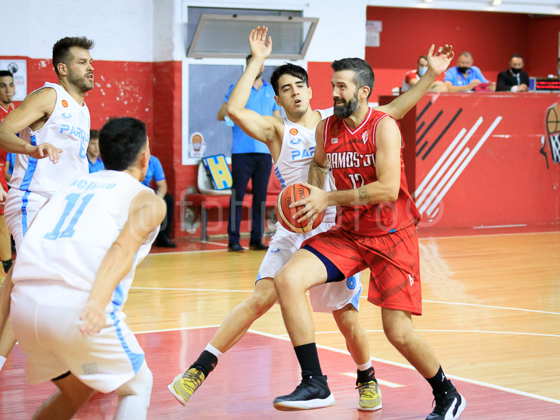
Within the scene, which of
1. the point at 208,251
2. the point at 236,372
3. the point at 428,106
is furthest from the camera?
the point at 428,106

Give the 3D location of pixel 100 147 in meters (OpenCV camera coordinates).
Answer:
(-0.66, -0.23, 5.79)

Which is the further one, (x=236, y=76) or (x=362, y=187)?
(x=236, y=76)

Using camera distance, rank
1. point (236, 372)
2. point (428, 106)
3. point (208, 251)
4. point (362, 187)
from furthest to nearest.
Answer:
point (428, 106), point (208, 251), point (236, 372), point (362, 187)

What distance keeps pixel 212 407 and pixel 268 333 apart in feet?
10.5

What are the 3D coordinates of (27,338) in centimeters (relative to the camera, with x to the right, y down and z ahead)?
(-87, 45, 541)

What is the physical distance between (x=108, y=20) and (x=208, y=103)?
1.74 meters

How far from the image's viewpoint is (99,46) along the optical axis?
19.7 meters

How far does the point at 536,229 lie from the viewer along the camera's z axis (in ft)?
75.0

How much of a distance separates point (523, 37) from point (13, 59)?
62.0 feet

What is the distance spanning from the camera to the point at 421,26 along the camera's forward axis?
1308 inches

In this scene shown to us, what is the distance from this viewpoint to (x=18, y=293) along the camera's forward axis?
543cm

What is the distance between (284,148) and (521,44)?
27427 millimetres

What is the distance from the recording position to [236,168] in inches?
738

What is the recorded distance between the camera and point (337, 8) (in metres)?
21.6

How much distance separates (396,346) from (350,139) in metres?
1.05

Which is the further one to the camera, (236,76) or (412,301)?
(236,76)

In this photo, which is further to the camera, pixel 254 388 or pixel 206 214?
pixel 206 214

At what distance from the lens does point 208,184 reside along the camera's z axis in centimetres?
2036

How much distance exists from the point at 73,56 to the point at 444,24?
25797 mm

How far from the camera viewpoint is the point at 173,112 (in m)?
20.0

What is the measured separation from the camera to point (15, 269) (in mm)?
5543

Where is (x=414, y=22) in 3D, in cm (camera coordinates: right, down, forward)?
(286, -397, 3309)
